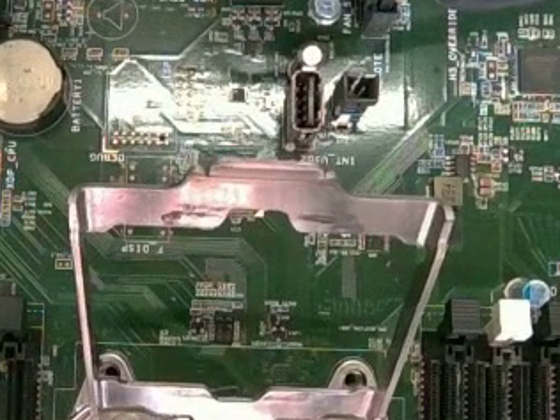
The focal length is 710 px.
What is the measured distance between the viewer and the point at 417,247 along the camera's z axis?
0.553 feet

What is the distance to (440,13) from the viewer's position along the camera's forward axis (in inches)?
7.05

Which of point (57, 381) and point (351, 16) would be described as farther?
point (351, 16)

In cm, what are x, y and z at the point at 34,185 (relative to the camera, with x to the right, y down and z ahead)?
(-5.7, -0.6, 16.0)

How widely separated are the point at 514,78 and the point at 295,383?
89 millimetres

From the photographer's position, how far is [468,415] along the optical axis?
0.160 m

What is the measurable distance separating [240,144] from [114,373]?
0.061 meters

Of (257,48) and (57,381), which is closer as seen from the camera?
(57,381)

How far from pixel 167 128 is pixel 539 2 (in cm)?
9.4

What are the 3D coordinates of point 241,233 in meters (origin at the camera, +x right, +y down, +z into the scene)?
(-0.009, 0.005, 0.164)

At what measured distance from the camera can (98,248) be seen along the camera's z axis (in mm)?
159

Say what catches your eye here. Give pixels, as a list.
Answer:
- load plate (261, 204)

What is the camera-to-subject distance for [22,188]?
0.159 m

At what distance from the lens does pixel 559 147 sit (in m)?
0.177

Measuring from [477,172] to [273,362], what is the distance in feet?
0.215

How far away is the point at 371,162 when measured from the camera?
17.1 centimetres

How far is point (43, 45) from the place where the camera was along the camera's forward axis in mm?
160
